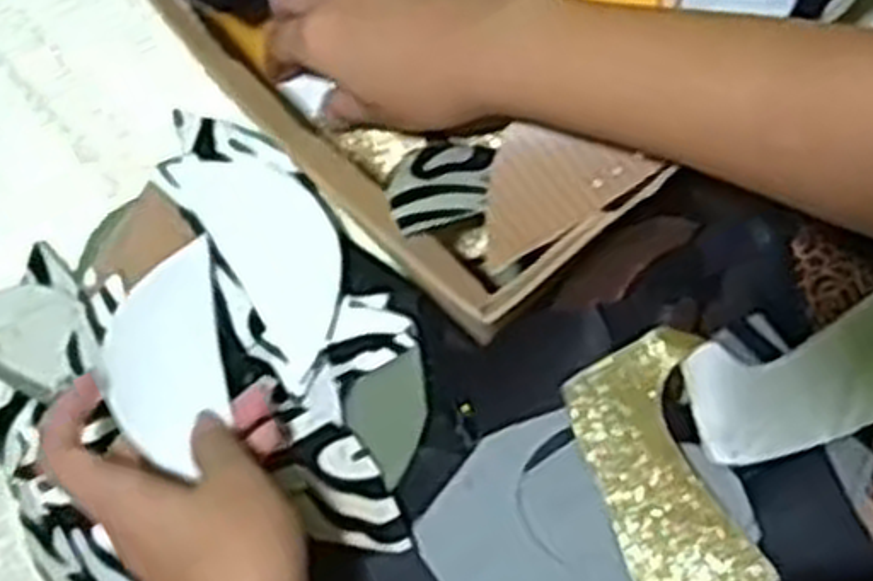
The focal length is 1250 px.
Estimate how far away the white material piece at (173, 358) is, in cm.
51.0
